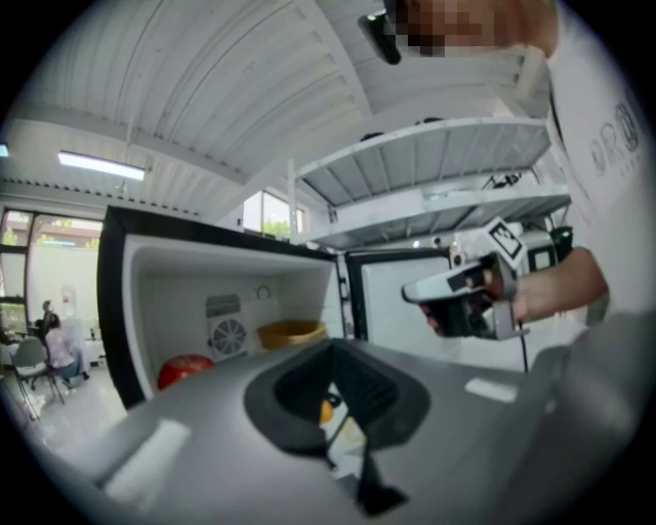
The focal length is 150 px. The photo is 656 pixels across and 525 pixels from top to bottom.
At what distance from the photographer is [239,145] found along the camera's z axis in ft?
4.747

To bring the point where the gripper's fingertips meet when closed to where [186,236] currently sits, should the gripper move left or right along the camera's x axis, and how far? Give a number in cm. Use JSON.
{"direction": "left", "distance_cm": 14.4}

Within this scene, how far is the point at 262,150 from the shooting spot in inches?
63.66

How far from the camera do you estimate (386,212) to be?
613 millimetres

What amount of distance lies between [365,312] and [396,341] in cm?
14.1

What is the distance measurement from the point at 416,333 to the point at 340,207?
117.6 cm

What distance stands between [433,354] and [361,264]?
39.1cm

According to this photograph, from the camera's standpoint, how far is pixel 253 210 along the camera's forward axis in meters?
4.294

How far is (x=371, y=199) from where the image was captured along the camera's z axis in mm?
1242

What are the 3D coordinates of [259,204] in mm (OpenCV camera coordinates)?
(-2179, -1803, 4492)

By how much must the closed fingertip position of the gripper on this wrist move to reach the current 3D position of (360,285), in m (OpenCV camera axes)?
(0.067, 0.004, 0.253)

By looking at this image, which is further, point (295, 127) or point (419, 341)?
point (295, 127)

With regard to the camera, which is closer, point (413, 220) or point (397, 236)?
point (413, 220)

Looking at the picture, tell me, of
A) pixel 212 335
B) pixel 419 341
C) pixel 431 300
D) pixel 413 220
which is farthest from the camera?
pixel 413 220

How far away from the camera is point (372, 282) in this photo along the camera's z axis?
38.6 cm

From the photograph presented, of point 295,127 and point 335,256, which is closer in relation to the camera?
point 335,256

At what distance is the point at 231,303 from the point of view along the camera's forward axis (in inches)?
12.87

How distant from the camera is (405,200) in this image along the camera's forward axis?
307.9 centimetres

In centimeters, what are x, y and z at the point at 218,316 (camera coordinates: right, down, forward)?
(-24.5, 12.2, 29.2)

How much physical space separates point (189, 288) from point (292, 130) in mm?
1920

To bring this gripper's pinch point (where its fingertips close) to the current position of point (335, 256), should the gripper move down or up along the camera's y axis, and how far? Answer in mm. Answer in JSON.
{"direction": "up", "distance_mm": 65}

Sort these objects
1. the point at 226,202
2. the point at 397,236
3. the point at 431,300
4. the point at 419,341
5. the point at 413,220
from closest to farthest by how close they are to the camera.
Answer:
the point at 431,300 → the point at 419,341 → the point at 413,220 → the point at 397,236 → the point at 226,202

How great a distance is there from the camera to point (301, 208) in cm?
512.5

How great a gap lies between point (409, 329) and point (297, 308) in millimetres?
326

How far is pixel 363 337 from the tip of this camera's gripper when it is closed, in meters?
0.279

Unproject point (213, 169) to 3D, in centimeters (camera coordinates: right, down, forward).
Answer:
(-150.7, -120.5, 157.5)

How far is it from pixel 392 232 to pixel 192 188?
3.025 meters
